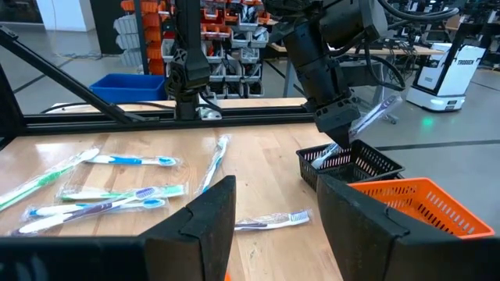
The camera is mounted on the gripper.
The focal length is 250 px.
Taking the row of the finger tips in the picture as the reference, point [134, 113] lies above it.
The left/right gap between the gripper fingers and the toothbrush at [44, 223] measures 29 cm left.
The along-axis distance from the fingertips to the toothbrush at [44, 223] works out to 18 cm.
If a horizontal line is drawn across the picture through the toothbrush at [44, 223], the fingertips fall above it.
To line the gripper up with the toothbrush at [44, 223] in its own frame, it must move 17 cm down.
